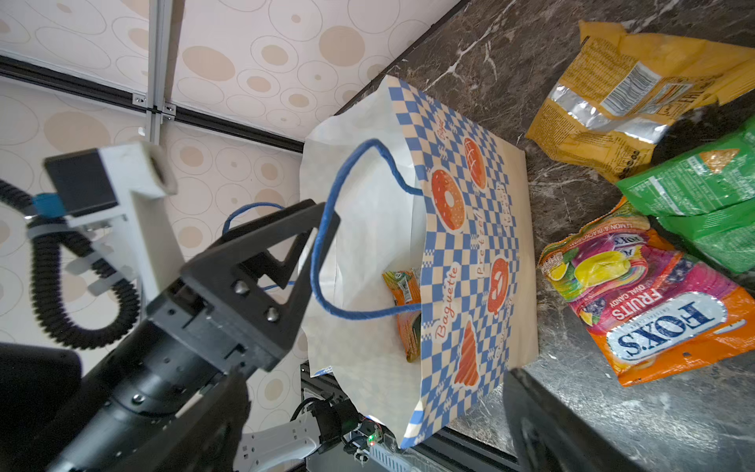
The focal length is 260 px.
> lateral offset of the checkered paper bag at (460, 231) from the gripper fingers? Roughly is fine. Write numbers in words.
right by sixty-nine millimetres
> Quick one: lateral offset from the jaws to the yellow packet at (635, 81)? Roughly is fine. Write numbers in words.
right by two hundred sixty-eight millimetres
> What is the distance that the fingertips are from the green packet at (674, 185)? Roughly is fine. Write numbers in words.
three hundred seventeen millimetres
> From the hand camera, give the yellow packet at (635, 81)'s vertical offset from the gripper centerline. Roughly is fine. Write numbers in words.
up by ninety-six millimetres
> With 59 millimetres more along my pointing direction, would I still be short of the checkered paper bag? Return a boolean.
true
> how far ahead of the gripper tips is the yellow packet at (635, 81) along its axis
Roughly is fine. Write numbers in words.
two hundred forty-two millimetres
